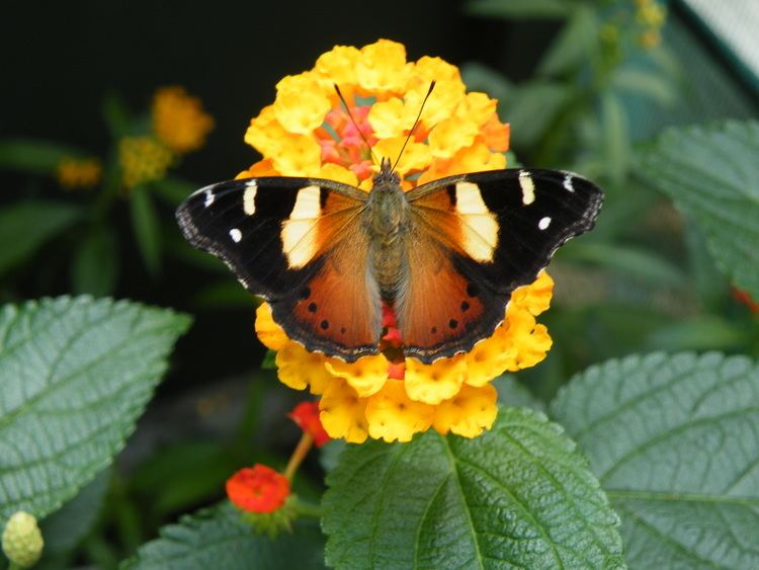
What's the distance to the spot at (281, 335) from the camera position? The camera is 15.9 cm from the spot at (281, 335).
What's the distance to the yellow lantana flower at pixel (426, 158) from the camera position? The camera is 16.5 cm from the yellow lantana flower at pixel (426, 158).
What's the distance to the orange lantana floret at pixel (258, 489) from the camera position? The camera is 17.1 cm from the orange lantana floret at pixel (258, 489).
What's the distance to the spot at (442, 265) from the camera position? The camera is 16.7 cm from the spot at (442, 265).
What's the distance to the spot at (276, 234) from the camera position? The camera is 16.3 cm from the spot at (276, 234).
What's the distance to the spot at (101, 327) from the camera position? The camera is 17.6 cm from the spot at (101, 327).
